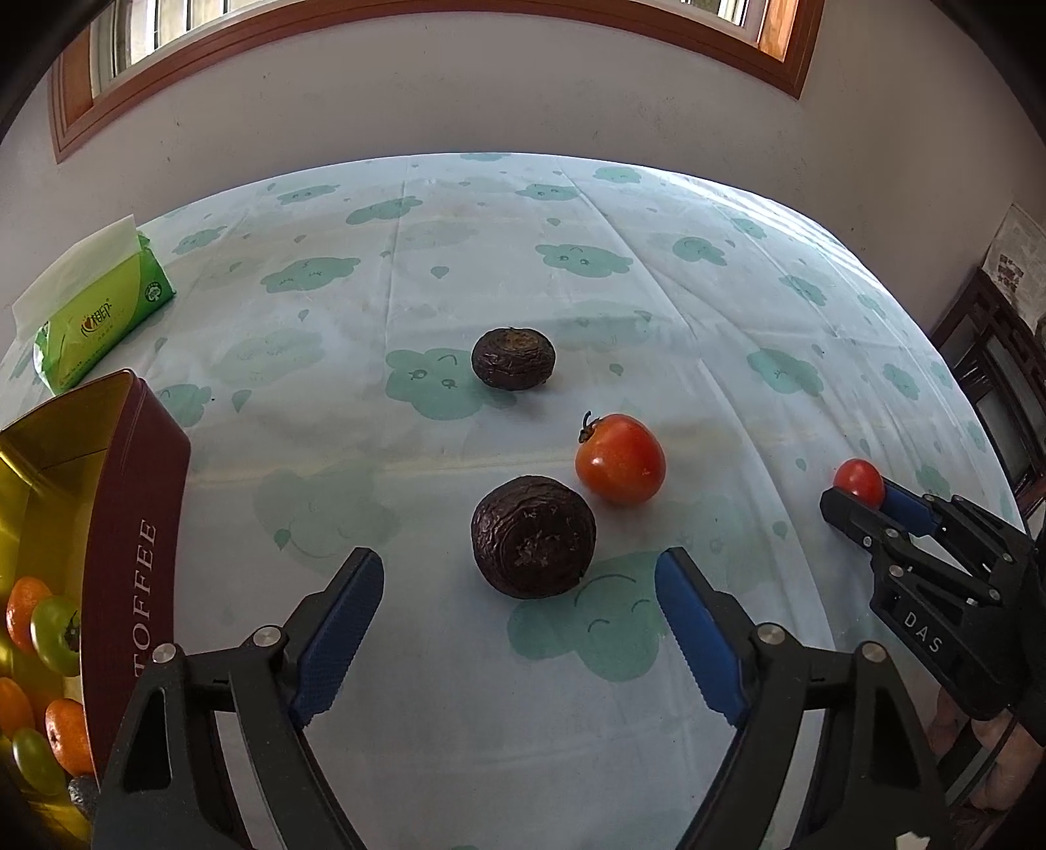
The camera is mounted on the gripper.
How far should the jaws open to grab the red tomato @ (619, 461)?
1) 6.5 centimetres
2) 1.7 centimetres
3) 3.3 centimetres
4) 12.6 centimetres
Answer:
3
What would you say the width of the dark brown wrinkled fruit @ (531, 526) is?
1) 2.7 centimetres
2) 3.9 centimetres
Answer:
2
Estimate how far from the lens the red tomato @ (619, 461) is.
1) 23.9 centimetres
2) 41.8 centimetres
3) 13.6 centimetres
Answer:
3
